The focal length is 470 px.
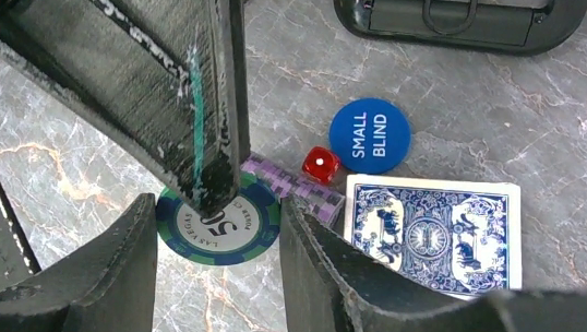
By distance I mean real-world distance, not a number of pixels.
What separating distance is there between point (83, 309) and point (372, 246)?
224 mm

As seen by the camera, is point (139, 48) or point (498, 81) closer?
point (139, 48)

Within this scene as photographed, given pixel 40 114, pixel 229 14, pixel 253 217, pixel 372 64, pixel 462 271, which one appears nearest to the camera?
pixel 229 14

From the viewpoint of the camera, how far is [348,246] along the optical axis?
0.334 ft

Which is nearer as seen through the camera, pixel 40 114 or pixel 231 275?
pixel 231 275

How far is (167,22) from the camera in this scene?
10.7 cm

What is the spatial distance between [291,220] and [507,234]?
18.4cm

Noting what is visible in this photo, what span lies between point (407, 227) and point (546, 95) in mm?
116

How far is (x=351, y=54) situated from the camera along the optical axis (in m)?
0.32

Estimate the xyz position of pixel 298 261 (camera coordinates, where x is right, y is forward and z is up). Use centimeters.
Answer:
(0.1, 10.6, -2.1)

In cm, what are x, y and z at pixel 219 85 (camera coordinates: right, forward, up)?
(-1.8, 11.2, 1.9)

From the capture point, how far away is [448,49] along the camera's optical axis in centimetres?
30.9

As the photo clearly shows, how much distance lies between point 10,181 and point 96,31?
283mm

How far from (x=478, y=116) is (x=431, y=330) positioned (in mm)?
273

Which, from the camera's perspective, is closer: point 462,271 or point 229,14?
point 229,14

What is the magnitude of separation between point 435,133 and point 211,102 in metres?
0.21

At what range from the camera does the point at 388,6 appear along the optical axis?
0.30 meters

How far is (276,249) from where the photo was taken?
0.29 meters

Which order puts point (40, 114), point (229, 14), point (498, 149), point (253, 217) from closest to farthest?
point (229, 14) < point (253, 217) < point (498, 149) < point (40, 114)

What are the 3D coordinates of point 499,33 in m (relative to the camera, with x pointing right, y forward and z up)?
(0.118, 0.289, 0.077)

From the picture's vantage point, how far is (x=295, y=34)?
326 mm

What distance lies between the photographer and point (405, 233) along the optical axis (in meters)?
0.27

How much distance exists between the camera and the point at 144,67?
10.9 centimetres
